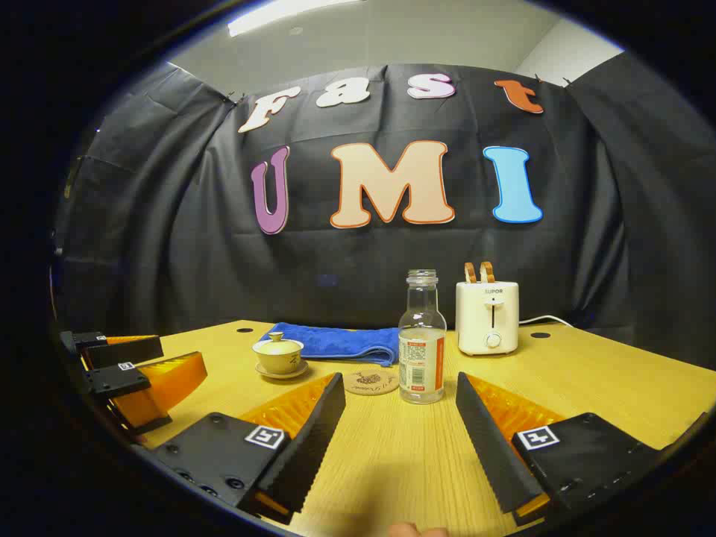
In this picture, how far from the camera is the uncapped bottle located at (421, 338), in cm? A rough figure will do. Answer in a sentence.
The photo places the uncapped bottle located at (421, 338) at a depth of 27 cm.
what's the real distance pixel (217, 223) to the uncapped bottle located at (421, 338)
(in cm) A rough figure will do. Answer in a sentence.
The distance from pixel (217, 223) to the uncapped bottle located at (421, 338) is 88 cm.
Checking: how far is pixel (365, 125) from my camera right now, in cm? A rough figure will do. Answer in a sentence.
Relative to the camera, pixel (365, 125) sits at a depth of 71 cm.
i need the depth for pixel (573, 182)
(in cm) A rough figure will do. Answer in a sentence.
From the viewpoint of this photo, pixel (573, 182) is 50 cm away.
